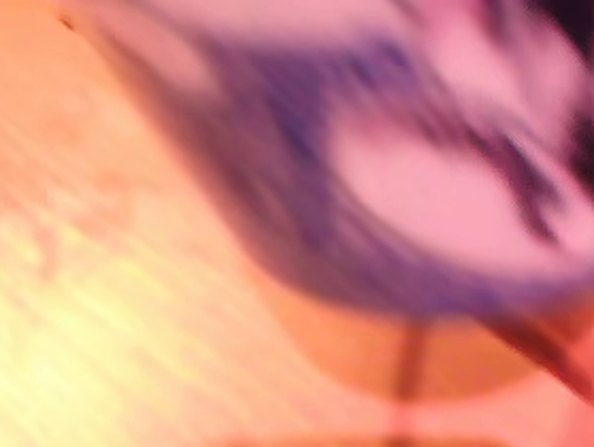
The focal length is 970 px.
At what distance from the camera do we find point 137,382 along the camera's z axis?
224mm

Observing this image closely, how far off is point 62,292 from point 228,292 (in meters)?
0.043

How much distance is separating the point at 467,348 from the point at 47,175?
0.408 ft

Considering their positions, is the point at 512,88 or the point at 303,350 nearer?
the point at 512,88

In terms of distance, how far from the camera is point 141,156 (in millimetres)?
259

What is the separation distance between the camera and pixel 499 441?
0.640ft

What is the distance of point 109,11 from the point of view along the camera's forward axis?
0.261 feet

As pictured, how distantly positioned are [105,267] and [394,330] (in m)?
0.077

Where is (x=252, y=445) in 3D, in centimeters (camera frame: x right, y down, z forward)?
(-1.0, 4.9, 20.8)

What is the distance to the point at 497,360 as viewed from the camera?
0.205m

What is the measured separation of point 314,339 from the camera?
218 millimetres

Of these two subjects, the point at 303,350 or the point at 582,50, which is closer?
the point at 582,50

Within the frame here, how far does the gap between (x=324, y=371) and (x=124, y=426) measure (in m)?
0.047

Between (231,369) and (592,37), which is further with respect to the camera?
(231,369)

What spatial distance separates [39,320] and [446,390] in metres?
0.102

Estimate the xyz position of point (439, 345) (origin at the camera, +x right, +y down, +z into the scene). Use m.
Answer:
(0.031, 0.027, 0.210)

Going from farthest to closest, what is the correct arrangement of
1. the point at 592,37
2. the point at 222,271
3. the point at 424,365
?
the point at 222,271, the point at 424,365, the point at 592,37

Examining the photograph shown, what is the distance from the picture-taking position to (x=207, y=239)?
0.788 ft

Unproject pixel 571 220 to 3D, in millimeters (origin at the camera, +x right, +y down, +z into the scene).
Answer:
(25, 0, 86)

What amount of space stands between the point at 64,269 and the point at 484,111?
0.606 ft

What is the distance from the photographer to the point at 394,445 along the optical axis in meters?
0.200

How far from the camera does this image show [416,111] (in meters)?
0.078

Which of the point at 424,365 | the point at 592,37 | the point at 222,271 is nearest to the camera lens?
the point at 592,37
